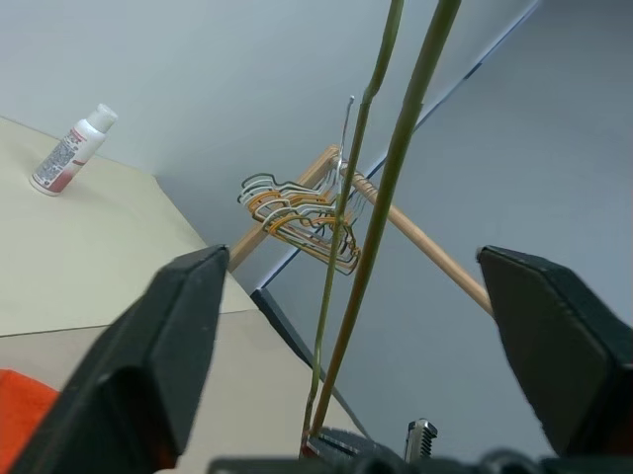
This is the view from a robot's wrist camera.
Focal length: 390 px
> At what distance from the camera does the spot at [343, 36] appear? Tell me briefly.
Maybe 36.0 inches.
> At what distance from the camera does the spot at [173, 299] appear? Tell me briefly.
Maybe 2.9 inches.
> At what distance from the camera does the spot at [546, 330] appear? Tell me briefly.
Maybe 3.0 inches.
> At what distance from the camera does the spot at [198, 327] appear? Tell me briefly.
Maybe 3.3 inches.
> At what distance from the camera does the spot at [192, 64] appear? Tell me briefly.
Maybe 27.1 inches.
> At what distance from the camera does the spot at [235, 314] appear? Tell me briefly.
Maybe 24.9 inches.
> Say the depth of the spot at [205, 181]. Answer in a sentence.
It's about 36.9 inches away.
